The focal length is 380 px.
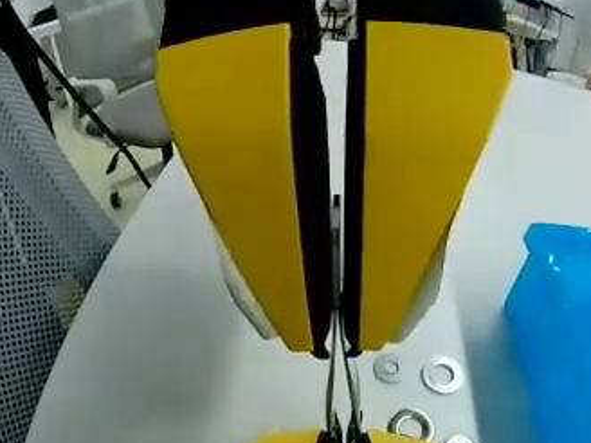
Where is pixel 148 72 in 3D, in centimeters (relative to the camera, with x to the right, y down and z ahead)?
(-63.2, -63.3, 145.0)

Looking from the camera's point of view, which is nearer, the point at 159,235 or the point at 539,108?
the point at 159,235

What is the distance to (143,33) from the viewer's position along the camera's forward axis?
135.6cm

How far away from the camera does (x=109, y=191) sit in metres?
1.563

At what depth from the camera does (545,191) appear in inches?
10.95

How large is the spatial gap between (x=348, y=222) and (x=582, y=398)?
0.120 metres

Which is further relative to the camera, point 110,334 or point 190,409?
point 110,334

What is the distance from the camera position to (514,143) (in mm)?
350

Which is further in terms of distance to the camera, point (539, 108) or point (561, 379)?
point (539, 108)

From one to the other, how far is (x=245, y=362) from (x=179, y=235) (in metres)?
0.102

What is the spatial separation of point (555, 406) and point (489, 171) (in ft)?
0.748

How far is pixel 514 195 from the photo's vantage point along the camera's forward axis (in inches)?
10.65

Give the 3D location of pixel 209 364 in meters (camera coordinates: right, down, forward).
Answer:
(-0.041, 0.064, 0.163)

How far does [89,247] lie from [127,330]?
7.6 centimetres

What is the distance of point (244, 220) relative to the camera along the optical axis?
0.171 ft

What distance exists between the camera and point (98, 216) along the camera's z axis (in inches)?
9.06

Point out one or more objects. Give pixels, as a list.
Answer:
- thin steel tweezers (339, 388)

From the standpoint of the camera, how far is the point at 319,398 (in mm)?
149
